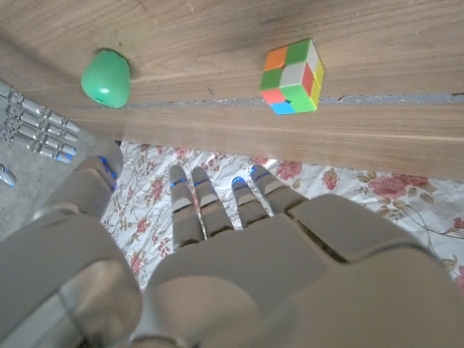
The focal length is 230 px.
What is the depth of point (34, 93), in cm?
67.4
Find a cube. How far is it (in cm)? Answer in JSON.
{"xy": [294, 72], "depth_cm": 22.8}
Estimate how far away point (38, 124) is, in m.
0.41
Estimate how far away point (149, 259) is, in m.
0.72
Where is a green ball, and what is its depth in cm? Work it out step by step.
Position in the image: (105, 75)
Edges: (96, 100), (124, 58)
Size in pixels = sqrt((124 - 96)**2 + (100 - 58)**2) = 50 px
Physical size ~ 7.4 cm
Depth = focal length * physical size / size in pixels = 230 * 7.4 / 50 = 34.0 cm
